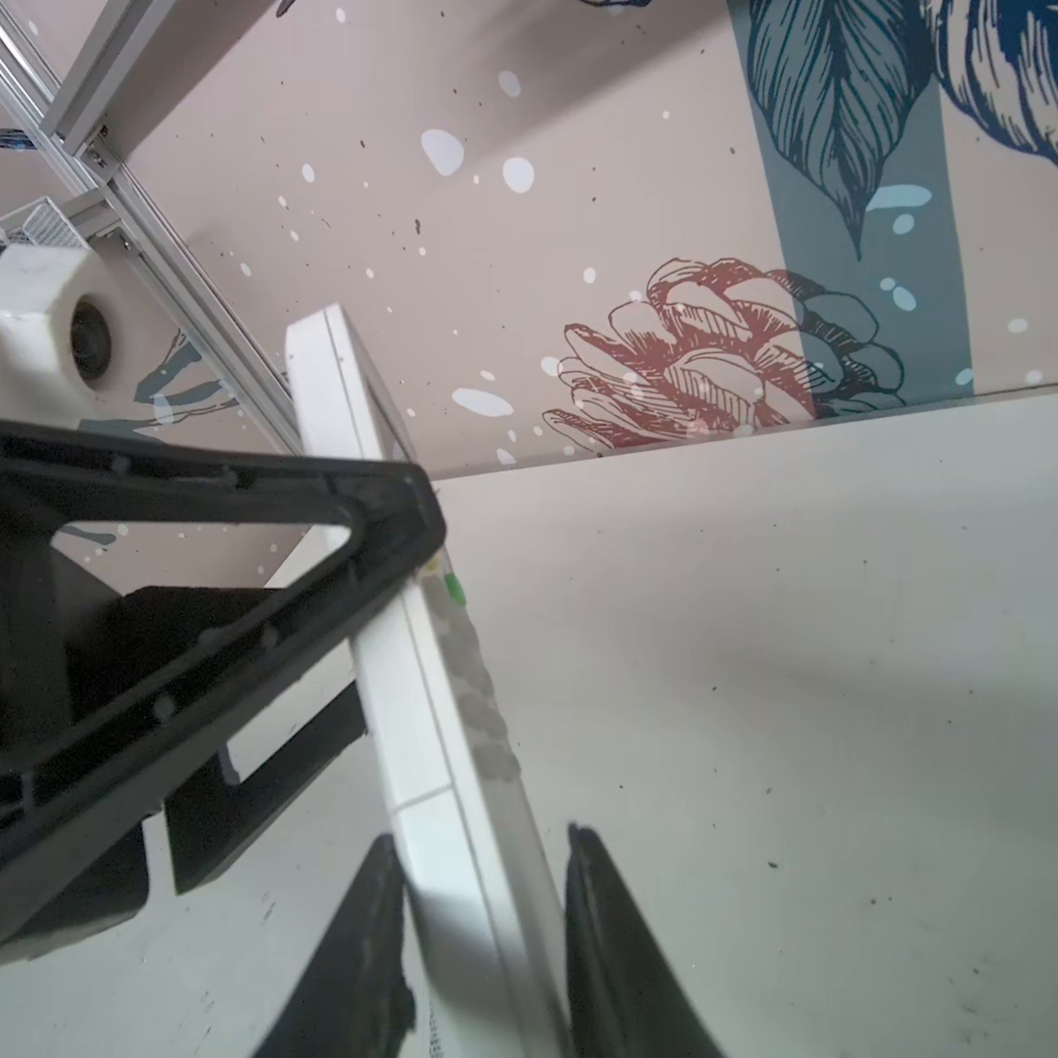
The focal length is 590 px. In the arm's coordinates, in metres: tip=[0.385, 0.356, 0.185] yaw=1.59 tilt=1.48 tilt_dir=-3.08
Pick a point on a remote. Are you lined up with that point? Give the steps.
Remote: at (439, 714)
Going straight down, the gripper lands at: (480, 859)
Error right in the image: about 0.004 m
Error up in the image: about 0.009 m
Image right, in the arm's axes = (cos(yaw), sin(yaw)) = (cos(1.59), sin(1.59)) = (-0.019, 1.000)
Image up, in the arm's axes = (-sin(yaw), cos(yaw)) = (-1.000, -0.019)
Move = error right * image right + error up * image up = 0.004 * (-0.019, 1.000) + 0.009 * (-1.000, -0.019) = (-0.009, 0.004) m
Target = tip + move = (0.385, 0.356) + (-0.009, 0.004) = (0.376, 0.360) m
Length of the move = sqrt((-0.009)^2 + 0.004^2) = 0.010 m
Lined up (within 0.02 m)? 0.010 < 0.02, so yes
